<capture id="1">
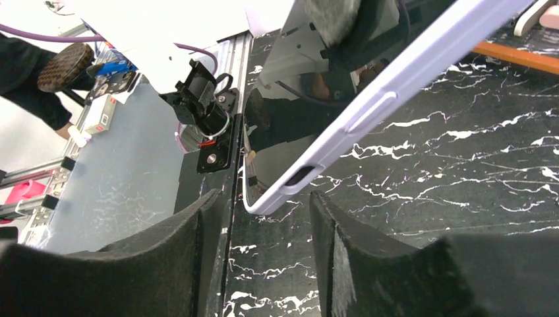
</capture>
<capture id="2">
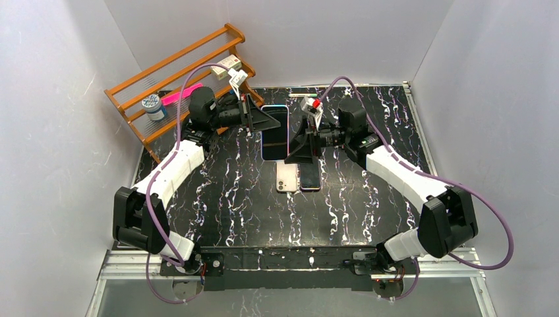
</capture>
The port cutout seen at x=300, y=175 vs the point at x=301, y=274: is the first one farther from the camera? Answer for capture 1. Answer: No.
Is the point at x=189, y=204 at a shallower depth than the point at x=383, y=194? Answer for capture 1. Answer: No.
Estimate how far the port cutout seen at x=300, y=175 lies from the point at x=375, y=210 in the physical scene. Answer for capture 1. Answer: 30.5 centimetres.
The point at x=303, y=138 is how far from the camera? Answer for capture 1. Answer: 9.7 centimetres.
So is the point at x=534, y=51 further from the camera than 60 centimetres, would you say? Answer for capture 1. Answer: No.
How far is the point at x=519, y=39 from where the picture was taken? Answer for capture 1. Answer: 40.1 centimetres.
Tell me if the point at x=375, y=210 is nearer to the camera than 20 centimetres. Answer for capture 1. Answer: No.
